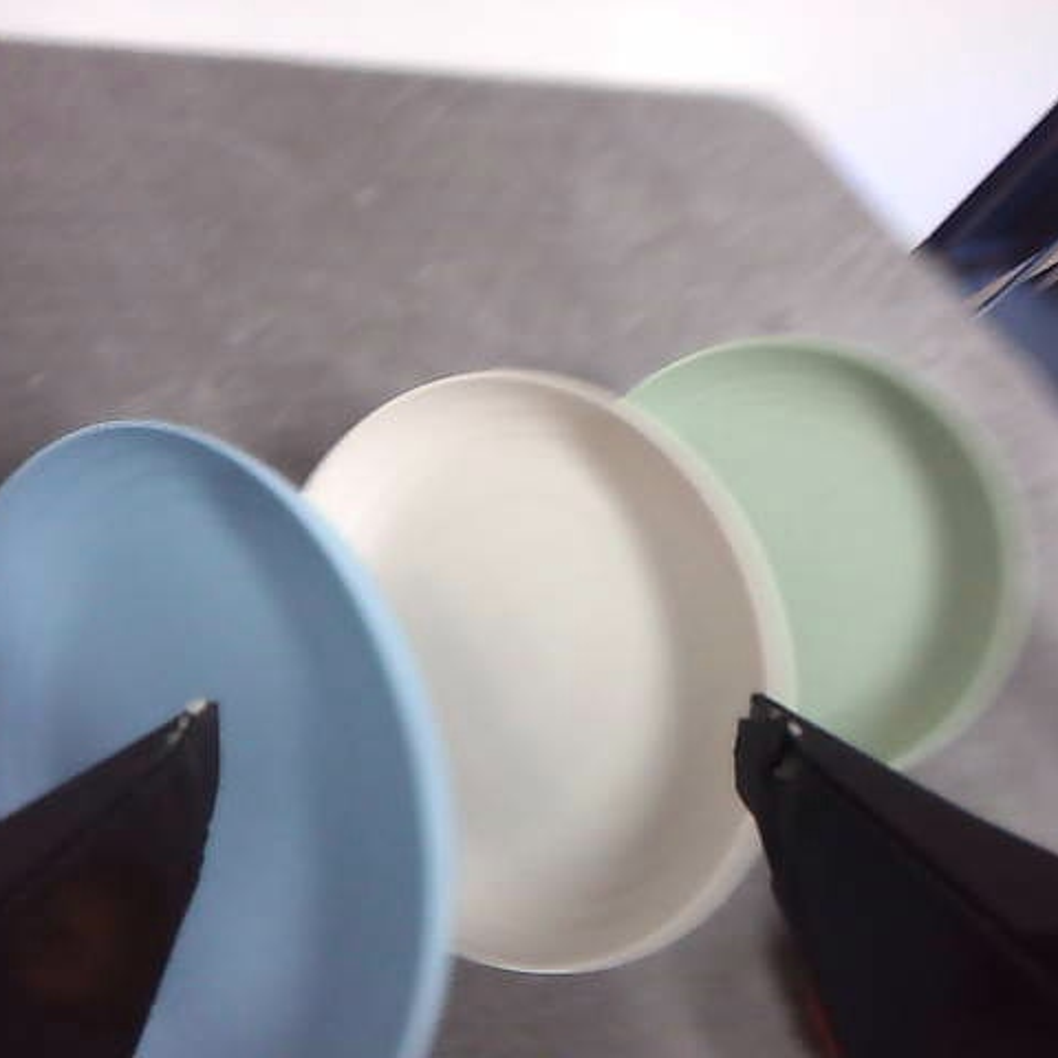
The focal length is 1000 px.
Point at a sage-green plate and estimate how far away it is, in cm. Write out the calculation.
Location: (880, 508)
Endpoints: (762, 339), (969, 717)
Apparent span = sqrt((969 - 762)^2 + (717 - 339)^2) = 431 px
True span ≈ 18.2 cm
Distance from the camera = focal length * true span / apparent span = 1000 * 18.2 / 431 = 42.2 cm
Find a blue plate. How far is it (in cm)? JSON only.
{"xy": [146, 571], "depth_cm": 30.0}
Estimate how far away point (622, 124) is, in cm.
84.7
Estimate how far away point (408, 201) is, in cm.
65.3
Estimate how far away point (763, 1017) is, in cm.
42.9
